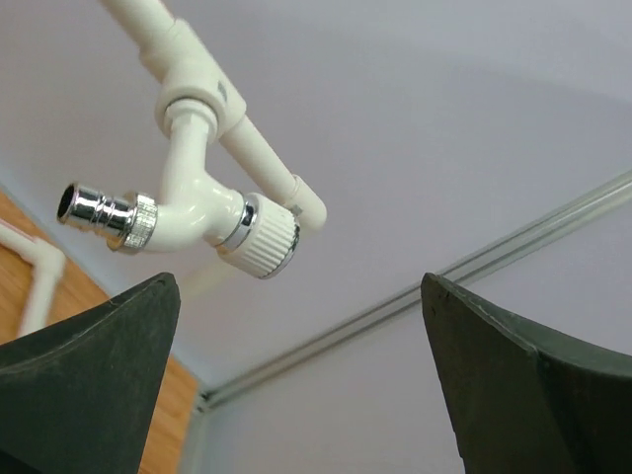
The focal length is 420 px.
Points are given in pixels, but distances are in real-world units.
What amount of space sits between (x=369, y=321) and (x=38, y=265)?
49.5cm

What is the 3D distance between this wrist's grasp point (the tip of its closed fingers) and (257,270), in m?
0.057

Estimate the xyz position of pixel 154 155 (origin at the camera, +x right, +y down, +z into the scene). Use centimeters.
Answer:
(-22.7, -11.5, 58.7)

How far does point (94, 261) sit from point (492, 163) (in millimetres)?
619

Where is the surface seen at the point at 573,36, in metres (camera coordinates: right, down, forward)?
(0.331, -0.259, 0.548)

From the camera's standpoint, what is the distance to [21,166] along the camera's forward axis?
1.898 ft

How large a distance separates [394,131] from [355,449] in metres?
0.432

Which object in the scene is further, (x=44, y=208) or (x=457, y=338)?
(x=44, y=208)

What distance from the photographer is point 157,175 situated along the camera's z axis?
0.601 meters

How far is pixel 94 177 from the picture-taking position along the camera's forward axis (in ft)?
1.951

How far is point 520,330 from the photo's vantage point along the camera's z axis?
0.310 ft

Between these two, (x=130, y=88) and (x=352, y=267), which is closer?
(x=130, y=88)

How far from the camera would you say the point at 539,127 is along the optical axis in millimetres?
600

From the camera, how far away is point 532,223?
669 millimetres

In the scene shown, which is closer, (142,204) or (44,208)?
(142,204)

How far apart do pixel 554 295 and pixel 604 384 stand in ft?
1.981

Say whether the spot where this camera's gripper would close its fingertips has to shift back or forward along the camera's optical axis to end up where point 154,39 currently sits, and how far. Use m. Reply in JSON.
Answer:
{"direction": "forward", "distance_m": 0.069}

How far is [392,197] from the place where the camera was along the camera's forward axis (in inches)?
25.11

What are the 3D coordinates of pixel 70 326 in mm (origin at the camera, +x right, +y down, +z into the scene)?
(-57, 21, 96)

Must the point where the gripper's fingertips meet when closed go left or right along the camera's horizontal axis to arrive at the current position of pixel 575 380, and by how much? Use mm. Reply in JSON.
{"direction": "right", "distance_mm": 52}

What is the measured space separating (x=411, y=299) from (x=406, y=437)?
8.97 inches

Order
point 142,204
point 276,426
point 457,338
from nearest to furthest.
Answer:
point 457,338 → point 142,204 → point 276,426

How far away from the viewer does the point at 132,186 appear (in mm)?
605

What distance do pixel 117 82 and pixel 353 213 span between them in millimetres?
372

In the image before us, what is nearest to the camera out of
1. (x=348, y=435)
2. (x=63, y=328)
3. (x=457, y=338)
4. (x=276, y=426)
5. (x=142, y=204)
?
(x=63, y=328)

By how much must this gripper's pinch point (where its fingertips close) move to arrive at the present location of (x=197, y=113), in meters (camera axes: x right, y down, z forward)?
(-0.051, -0.081, 0.068)

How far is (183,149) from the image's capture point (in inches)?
7.92
